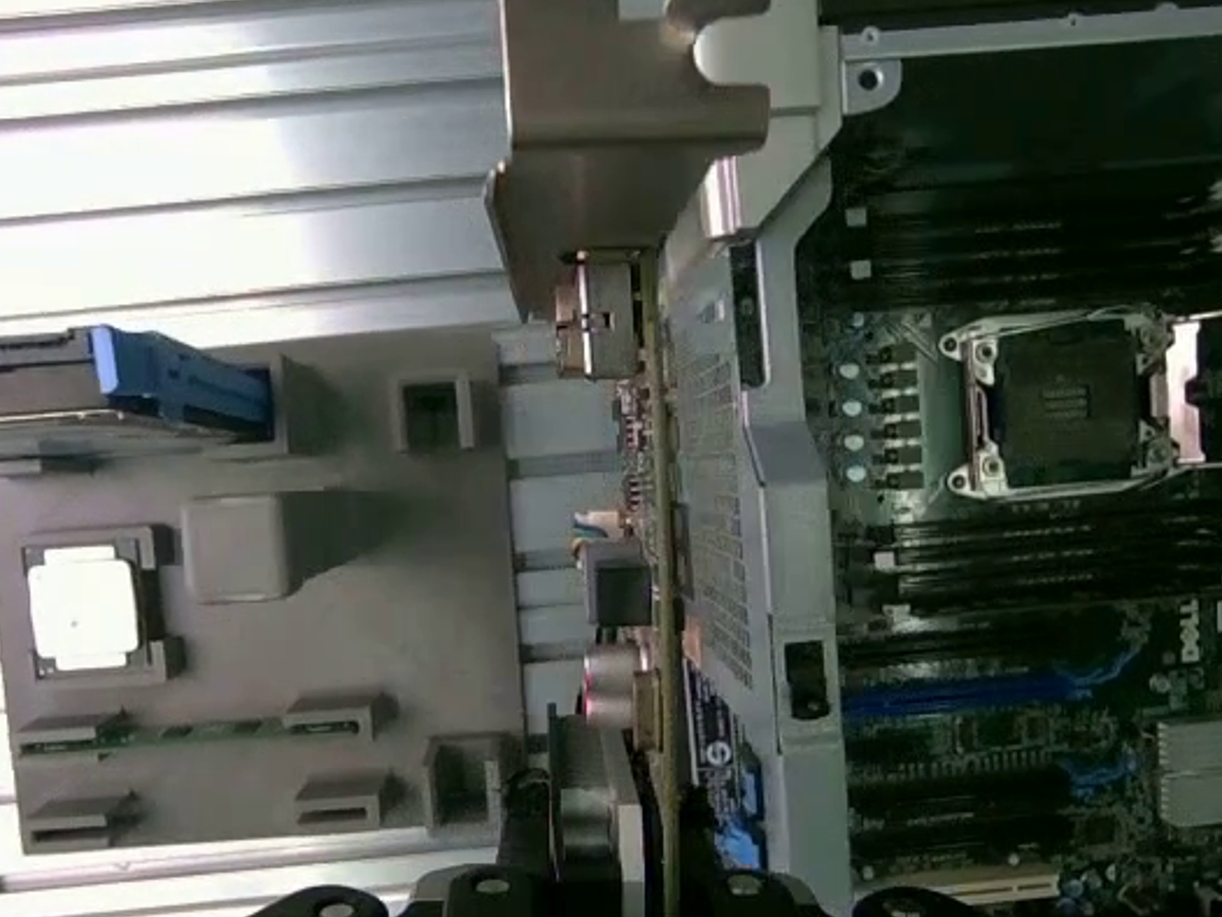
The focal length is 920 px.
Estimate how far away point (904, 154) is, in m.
0.326
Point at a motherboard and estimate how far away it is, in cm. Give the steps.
Location: (1060, 375)
Opposite edges: (1054, 178), (1054, 911)
Size in the image = 911 − 178 = 733 px
Real size ≈ 30.3 cm
Depth = focal length × real size ÷ size in the image = 920 × 30.3 ÷ 733 = 38.0 cm
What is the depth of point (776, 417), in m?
0.236
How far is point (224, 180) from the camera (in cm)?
37.9
